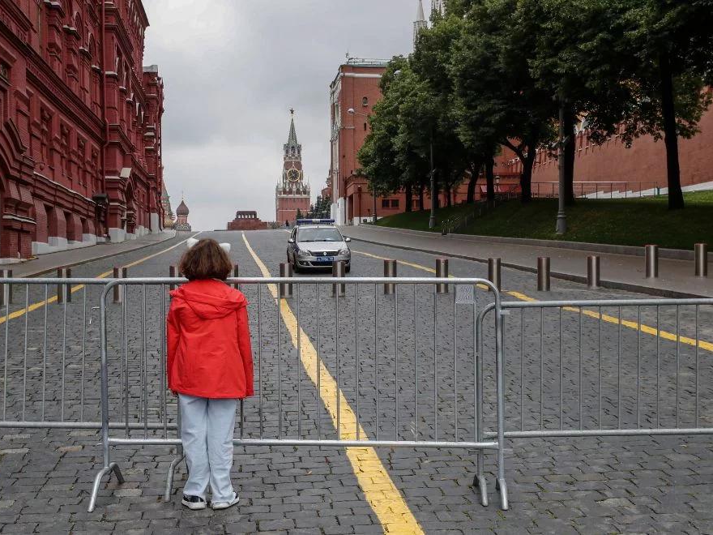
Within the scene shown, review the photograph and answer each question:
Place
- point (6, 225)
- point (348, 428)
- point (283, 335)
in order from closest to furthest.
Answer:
point (348, 428)
point (283, 335)
point (6, 225)

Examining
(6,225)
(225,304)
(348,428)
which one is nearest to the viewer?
(225,304)

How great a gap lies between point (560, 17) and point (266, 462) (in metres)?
26.7

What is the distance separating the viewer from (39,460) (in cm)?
513

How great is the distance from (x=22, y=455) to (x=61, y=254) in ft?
90.0

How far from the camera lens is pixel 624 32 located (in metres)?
25.2

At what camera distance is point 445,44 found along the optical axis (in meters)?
43.2

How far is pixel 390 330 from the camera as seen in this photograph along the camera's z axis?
20.6ft

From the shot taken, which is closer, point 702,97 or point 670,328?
point 670,328

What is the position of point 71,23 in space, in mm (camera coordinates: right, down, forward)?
(-14114, -12106, 37579)

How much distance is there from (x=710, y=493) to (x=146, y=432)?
3.54 m

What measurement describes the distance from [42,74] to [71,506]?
103 feet

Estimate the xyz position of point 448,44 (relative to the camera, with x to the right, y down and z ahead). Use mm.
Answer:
(5242, -12718, 43182)

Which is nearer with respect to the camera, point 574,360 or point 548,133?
point 574,360

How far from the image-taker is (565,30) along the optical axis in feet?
93.2

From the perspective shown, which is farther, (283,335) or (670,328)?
(283,335)

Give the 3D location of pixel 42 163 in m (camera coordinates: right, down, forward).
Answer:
(-13.00, -4.31, 31.41)

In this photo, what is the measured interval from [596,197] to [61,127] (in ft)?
148

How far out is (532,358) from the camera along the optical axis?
8.12 m

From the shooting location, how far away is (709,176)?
52223 millimetres

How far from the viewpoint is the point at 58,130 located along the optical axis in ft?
114

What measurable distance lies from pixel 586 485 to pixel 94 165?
140 feet

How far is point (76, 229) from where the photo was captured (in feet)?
124
